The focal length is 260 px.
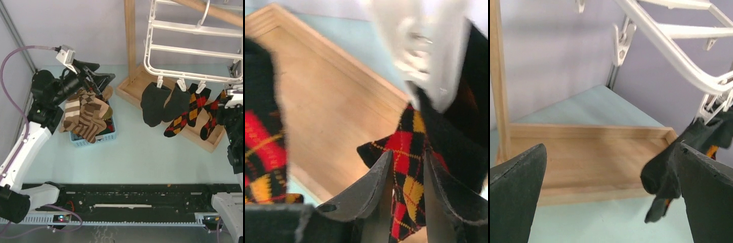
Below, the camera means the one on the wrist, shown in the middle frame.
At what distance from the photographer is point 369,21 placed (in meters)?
0.668

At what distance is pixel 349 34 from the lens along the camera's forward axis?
0.642 metres

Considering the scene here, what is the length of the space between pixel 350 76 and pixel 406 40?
456 mm

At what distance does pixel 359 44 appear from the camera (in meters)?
0.625

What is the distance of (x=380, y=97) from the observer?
0.530 metres

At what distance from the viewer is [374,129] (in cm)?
49.9

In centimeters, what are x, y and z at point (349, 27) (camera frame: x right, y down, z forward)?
(-4.0, -23.1, 65.5)

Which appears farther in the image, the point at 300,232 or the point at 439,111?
the point at 439,111

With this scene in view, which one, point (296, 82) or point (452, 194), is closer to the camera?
point (452, 194)

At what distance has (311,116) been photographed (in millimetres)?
514

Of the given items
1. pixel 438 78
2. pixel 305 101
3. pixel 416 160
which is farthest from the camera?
pixel 305 101

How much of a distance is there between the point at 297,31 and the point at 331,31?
0.266 feet

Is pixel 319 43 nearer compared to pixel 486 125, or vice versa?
pixel 486 125

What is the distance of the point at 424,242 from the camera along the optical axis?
0.370 meters

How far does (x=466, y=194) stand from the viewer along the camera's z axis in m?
0.080

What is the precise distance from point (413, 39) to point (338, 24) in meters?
0.594

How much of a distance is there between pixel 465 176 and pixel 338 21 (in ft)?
2.026

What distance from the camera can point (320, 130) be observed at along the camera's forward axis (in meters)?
0.498

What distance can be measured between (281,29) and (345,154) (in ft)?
1.151

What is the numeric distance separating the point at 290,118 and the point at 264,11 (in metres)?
0.262

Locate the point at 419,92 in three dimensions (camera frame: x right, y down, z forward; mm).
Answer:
(25, -14, 119)

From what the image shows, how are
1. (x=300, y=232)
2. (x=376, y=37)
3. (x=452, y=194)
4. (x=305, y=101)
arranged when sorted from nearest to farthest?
1. (x=300, y=232)
2. (x=452, y=194)
3. (x=305, y=101)
4. (x=376, y=37)

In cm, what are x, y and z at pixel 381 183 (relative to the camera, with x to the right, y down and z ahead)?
(0.6, 2.3, 9.6)
